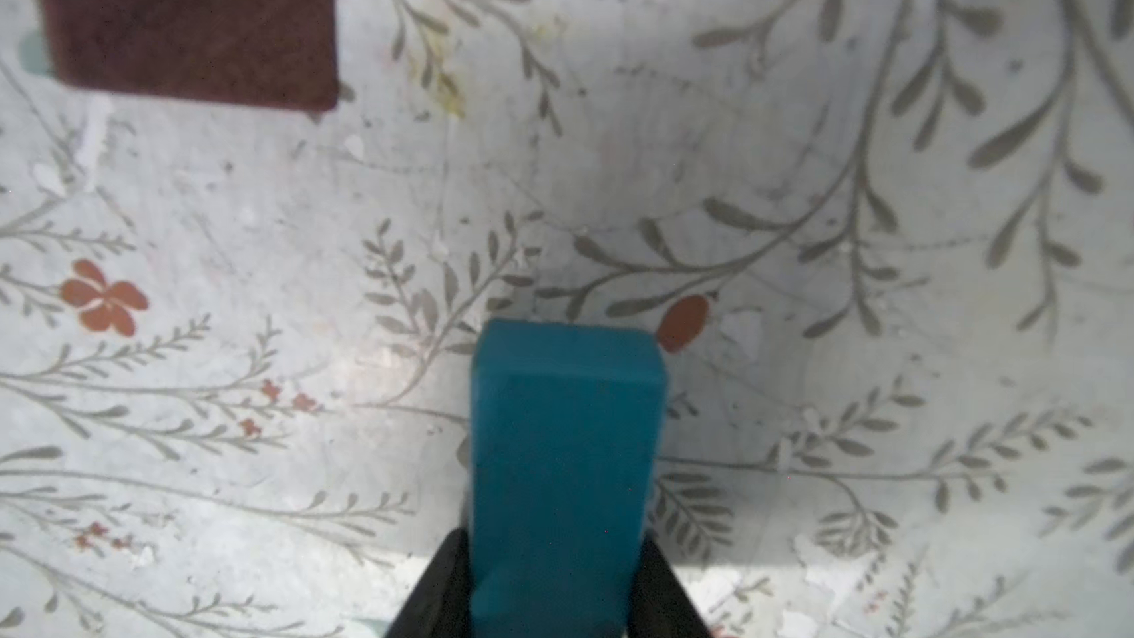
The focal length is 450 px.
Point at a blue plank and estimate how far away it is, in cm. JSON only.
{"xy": [566, 387], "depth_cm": 6.5}
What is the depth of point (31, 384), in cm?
8.6
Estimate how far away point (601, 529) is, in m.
0.07
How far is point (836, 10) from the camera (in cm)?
6.1
